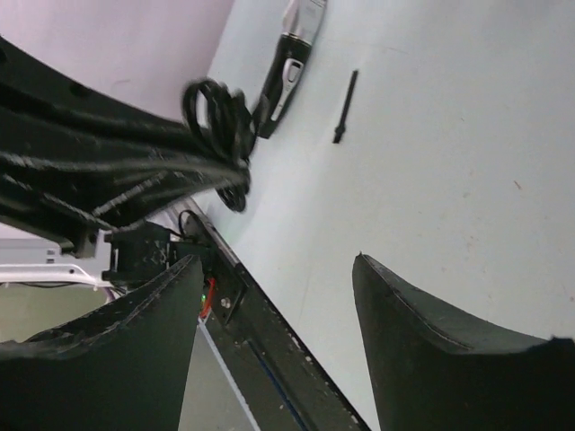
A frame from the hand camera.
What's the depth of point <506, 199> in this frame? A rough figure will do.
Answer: 29 cm.
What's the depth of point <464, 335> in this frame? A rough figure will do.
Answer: 7 cm.
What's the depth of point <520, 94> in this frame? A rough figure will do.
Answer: 29 cm.
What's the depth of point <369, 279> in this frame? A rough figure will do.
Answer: 12 cm.
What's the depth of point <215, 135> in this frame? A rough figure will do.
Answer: 17 cm.
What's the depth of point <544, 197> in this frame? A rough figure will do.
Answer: 27 cm.
